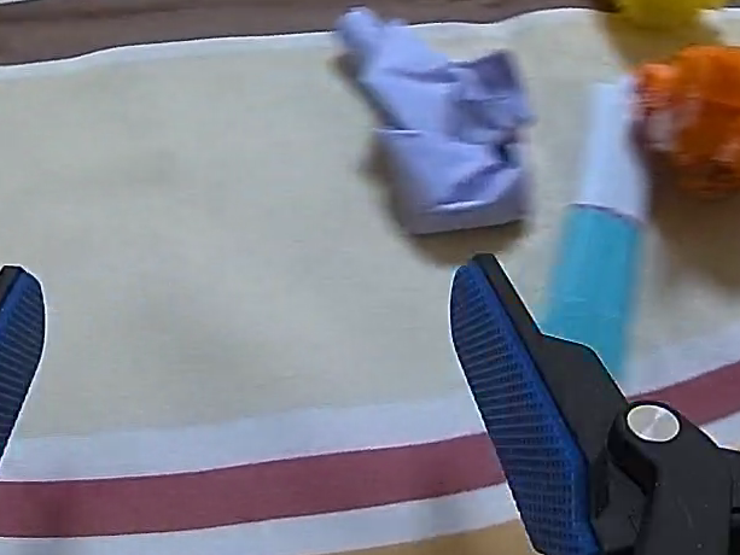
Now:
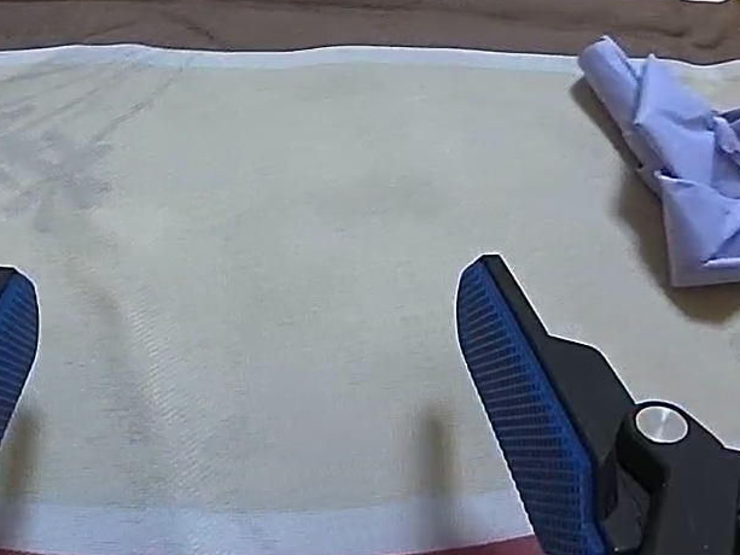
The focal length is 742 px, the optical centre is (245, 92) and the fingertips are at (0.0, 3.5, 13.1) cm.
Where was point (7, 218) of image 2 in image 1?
out of view
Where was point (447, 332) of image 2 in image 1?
[176, 285]
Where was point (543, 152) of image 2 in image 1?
[289, 121]
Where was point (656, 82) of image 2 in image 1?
[395, 43]
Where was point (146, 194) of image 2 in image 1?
out of view
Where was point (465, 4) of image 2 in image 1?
out of view
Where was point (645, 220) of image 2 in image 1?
[391, 174]
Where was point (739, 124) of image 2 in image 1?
[484, 72]
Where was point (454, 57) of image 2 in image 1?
[213, 45]
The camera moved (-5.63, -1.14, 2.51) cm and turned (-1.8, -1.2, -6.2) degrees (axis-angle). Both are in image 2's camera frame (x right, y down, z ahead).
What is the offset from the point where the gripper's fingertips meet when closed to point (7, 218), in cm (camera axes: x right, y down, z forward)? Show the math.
Same point in image 1: out of view, so can't triangulate
Estimated depth: about 15.2 cm
Right of the camera: about -5.1 cm
Down from the camera: about 2.7 cm
Offset = (right, down, depth) - fingertips = (-5.1, 2.7, 15.2) - (0.0, 3.5, 13.1) = (-5.1, -0.8, 2.1) cm
If I closed now, would that point be between the fingertips? no
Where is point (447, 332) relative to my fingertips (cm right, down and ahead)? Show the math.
Same point in image 1: (176, 285)
Lens distortion: significant, but it mostly cancels in the depth
With the camera's turn undone = (176, 285) rotated by (1.8, 1.2, 6.2) degrees = (173, 252)
Shift in x = 173 - 447 = -274 px
Pixels from centre = 173 - 245 = -72 px
Depth = (focal length * move right - pixels from centre * move ahead) / shift = (742 * (-5.63) - (-72) * 2.51) / (-274) = (-4177.46 - (-180.72)) / (-274) = -3996.74 / (-274) = 14.6 cm
Right of the camera: about 4.2 cm
Down from the camera: about 5.0 cm
Offset = (right, down, depth) - fingertips = (4.2, 5.0, 14.6) - (0.0, 3.5, 13.1) = (4.2, 1.5, 1.5) cm
If I closed now, would that point be between the fingertips? no
